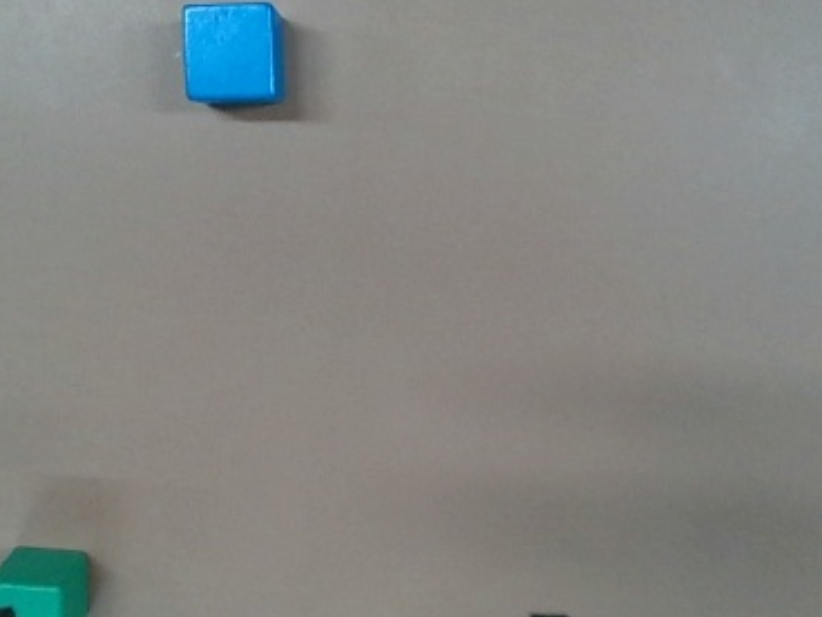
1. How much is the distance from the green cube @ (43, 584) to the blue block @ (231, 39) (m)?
The actual distance between the green cube @ (43, 584) and the blue block @ (231, 39) is close to 0.352 m.
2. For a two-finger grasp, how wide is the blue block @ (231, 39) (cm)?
The blue block @ (231, 39) is approximately 5.3 cm in width.
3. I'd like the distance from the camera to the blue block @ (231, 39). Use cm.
Measured from the camera, the blue block @ (231, 39) is 46.1 cm away.
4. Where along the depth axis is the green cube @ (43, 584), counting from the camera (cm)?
Looking through the camera, the green cube @ (43, 584) is about 54.5 cm away.
